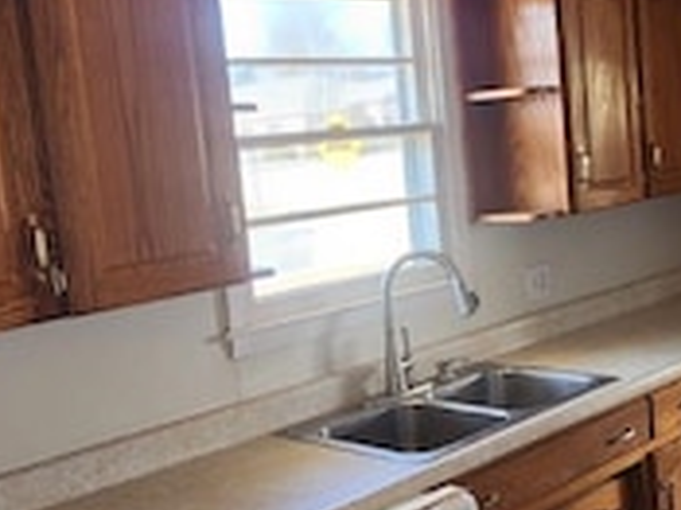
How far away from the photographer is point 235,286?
228 centimetres

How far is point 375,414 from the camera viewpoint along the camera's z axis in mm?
2640

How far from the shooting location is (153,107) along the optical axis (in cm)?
204

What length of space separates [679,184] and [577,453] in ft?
3.71

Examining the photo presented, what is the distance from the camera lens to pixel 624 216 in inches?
141

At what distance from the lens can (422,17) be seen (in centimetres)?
292

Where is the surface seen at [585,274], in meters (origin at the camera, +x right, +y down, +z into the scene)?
(0.79, 0.06, 3.43)

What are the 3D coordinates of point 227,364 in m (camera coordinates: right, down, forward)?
(-0.24, 0.24, 2.48)

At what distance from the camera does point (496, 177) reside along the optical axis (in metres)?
3.09

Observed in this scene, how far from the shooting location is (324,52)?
270 centimetres

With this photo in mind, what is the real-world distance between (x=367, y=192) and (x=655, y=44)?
3.47 feet

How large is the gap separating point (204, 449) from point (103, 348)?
1.06 ft

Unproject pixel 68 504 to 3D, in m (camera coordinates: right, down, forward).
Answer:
(-0.51, 0.48, 2.16)

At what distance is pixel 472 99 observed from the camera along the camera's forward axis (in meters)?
2.98

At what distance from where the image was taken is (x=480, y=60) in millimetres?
3057

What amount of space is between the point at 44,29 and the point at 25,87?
0.35 ft
